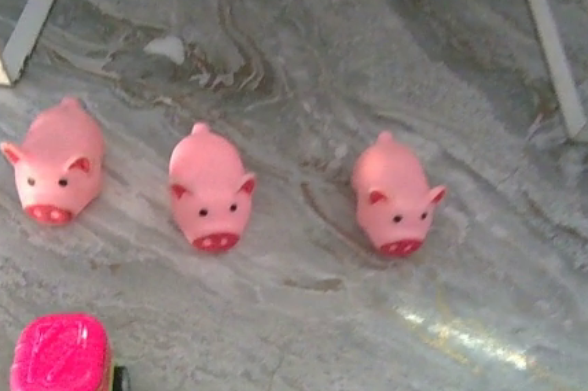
Input: As the frame is displayed, does the pink-topped truck at pixel (x=68, y=387) sit down or up from the pink pig at pixel (x=59, y=158)?
Output: down
Input: Would you say the pink pig at pixel (x=59, y=158) is wider than 6 centimetres?
Output: no
Input: Holding the camera still, in which sideways direction must the pink-topped truck at pixel (x=68, y=387) be moved to be centred in the image?
Output: right
Input: Move the pink pig at pixel (x=59, y=158), not the camera: which way, horizontally, gets it centred in the image?
Output: right
